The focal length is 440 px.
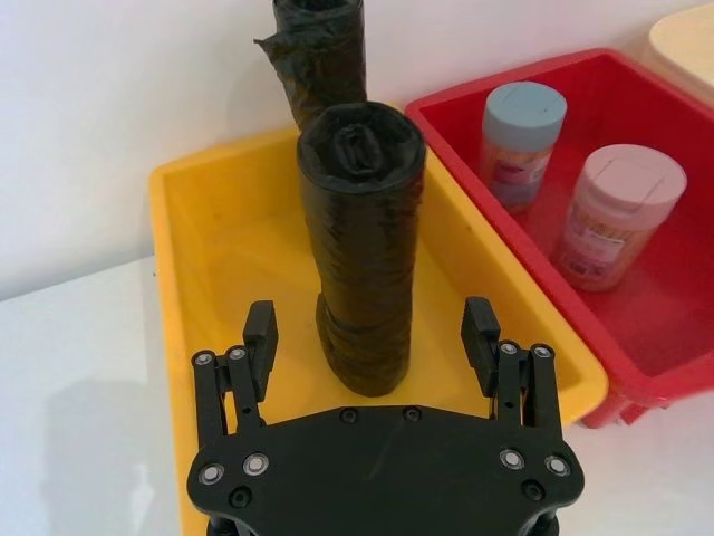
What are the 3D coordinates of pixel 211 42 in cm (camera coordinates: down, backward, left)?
(-13.5, -25.9, 8.6)

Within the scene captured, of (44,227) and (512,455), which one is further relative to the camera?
(44,227)

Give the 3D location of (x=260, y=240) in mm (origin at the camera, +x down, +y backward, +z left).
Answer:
(-22, -341, 74)

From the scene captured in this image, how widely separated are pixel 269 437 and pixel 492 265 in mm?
158

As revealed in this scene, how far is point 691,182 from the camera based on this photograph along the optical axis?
30.3 cm

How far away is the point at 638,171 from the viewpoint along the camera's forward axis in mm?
236

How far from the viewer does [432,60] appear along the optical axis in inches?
12.35

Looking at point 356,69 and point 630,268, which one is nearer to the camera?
point 356,69

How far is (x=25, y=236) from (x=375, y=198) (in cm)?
29.9

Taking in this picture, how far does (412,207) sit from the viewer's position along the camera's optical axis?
14.4 centimetres

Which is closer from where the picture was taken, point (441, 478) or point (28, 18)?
point (441, 478)

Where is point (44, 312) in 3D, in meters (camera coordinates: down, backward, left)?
(0.031, -0.316, 0.227)

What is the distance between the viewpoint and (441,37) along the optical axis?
0.996ft

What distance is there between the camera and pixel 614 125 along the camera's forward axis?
1.152ft

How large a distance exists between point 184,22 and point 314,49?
9.1 centimetres

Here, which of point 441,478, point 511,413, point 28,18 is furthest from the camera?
point 28,18

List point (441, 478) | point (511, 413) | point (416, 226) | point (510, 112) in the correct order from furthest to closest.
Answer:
point (510, 112) > point (416, 226) > point (511, 413) > point (441, 478)

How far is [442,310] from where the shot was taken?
0.944 ft

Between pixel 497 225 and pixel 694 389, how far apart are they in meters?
0.115

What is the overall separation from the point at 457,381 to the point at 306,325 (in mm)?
103

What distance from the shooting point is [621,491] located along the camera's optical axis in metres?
0.220

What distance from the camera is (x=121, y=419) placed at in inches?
10.40

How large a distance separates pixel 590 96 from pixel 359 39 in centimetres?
23.8
